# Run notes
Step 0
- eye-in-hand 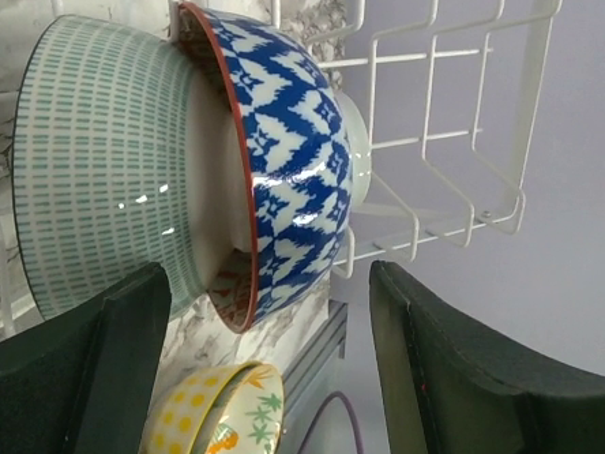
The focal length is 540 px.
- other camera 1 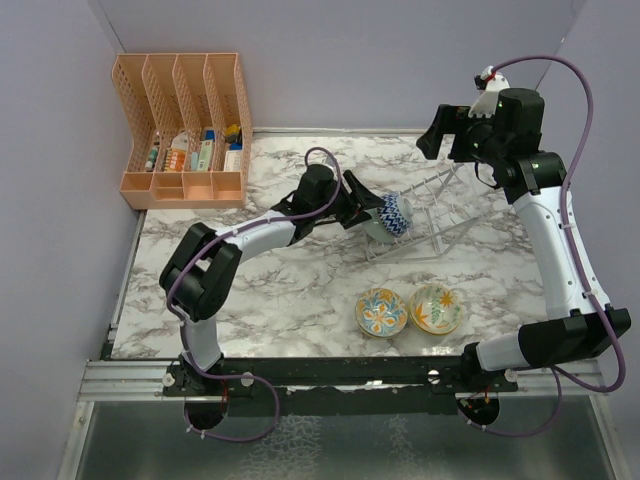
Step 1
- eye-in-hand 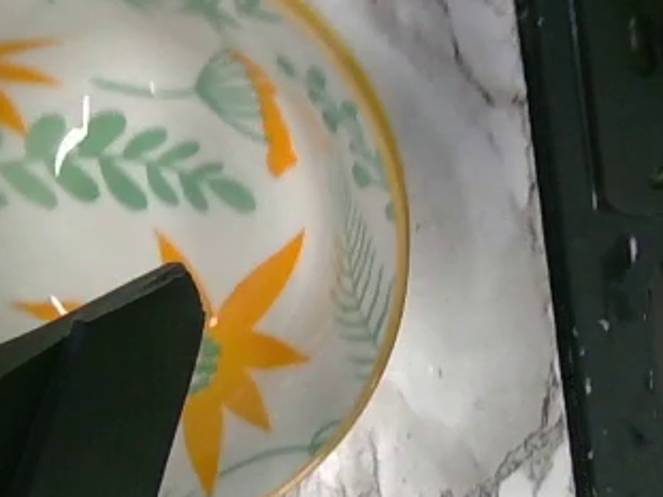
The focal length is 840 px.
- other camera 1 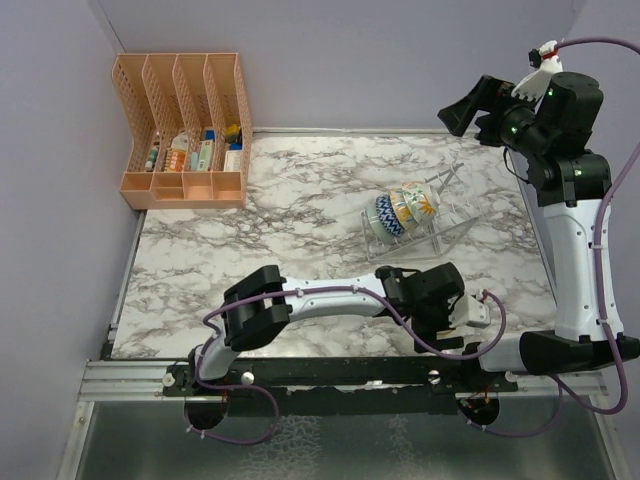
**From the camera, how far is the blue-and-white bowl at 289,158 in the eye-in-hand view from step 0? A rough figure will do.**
About 15 cm.

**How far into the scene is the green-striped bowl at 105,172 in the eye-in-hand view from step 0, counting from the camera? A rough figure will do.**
It's about 13 cm away.

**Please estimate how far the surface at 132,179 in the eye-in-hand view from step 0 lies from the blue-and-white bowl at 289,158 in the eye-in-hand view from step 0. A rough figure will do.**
Around 4 cm.

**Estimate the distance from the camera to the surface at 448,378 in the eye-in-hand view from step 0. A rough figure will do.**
Estimated at 8 cm.

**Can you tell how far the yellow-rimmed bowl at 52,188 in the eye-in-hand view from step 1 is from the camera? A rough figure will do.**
About 21 cm.

